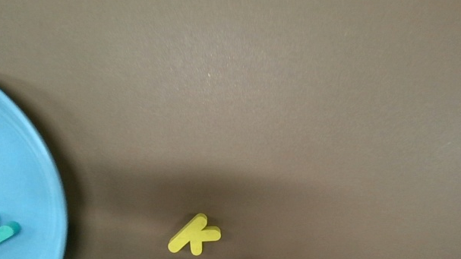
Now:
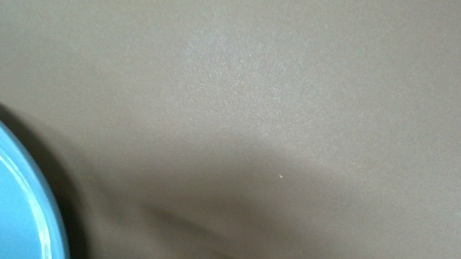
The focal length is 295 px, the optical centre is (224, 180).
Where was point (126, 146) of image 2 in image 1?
[83, 80]
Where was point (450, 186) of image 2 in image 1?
[338, 53]
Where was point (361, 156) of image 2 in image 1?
[266, 45]
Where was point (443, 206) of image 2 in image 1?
[337, 70]
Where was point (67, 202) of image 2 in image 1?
[47, 137]
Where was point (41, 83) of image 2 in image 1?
[0, 42]
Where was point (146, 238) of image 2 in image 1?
[118, 151]
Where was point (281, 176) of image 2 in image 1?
[209, 75]
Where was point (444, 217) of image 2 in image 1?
[341, 78]
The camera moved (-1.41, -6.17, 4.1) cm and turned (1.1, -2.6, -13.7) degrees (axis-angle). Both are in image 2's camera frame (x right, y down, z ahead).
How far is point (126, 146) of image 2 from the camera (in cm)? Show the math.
Match in image 1: (83, 80)
Lens distortion: small
Without the rotation = (83, 80) rotated by (-1.1, 2.6, 13.7) degrees = (126, 60)
Parallax in y = 60 - 146 = -86 px
Pixels from centre = 60 - 180 = -120 px
Depth = (focal length · move down - pixels from centre · move ahead) / parallax = (295 · (-6.17) - (-120) · 4.1) / (-86) = (-1820.15 - (-492)) / (-86) = -1328.15 / (-86) = 15.4 cm
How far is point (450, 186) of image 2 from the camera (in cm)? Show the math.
Match in image 1: (338, 53)
Lens distortion: small
Without the rotation = (338, 53) rotated by (-1.1, 2.6, 13.7) degrees = (379, 90)
Parallax in y = 90 - 186 = -96 px
Pixels from centre = 90 - 180 = -90 px
Depth = (focal length · move down - pixels from centre · move ahead) / parallax = (295 · (-6.17) - (-90) · 4.1) / (-96) = (-1820.15 - (-369)) / (-96) = -1451.15 / (-96) = 15.1 cm
